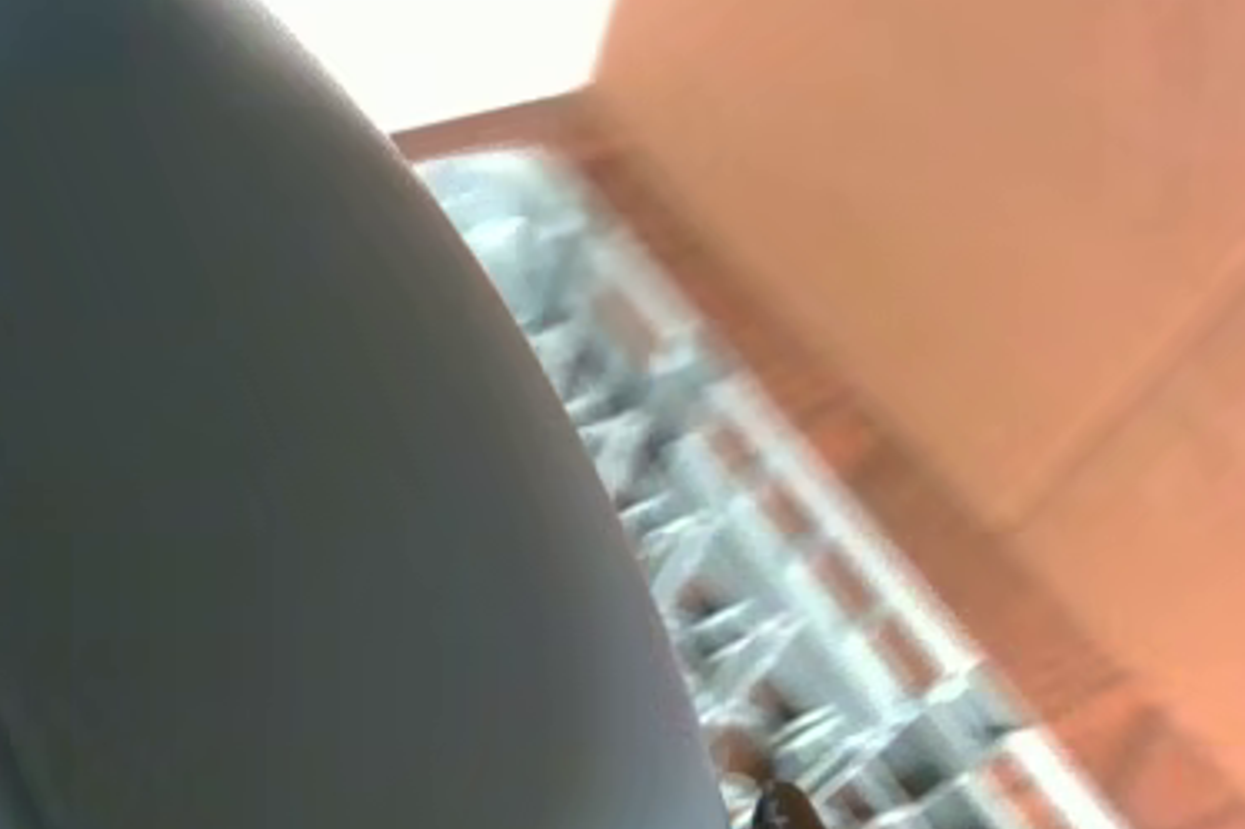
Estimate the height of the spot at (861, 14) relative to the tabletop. 0.167 meters
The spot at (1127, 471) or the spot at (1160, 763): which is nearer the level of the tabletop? the spot at (1160, 763)
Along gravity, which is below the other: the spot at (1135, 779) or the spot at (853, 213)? the spot at (1135, 779)
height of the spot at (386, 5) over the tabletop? 0.086 meters
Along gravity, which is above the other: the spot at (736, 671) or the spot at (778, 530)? the spot at (778, 530)
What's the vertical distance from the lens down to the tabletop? 0.438 meters
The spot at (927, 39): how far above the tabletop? 0.181 meters
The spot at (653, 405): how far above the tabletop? 0.077 meters
